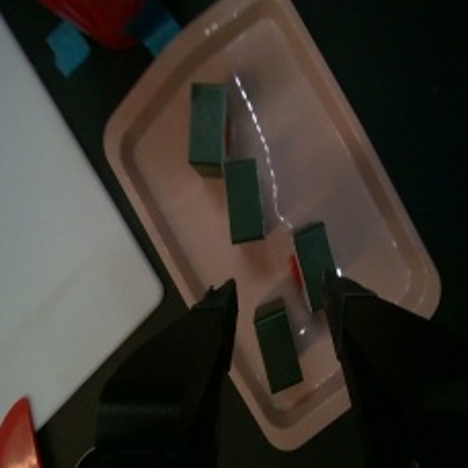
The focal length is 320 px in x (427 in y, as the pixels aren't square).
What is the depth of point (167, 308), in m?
0.226
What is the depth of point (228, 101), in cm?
22.2
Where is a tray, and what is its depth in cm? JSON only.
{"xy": [317, 163], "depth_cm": 22.5}
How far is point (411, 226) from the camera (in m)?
0.222
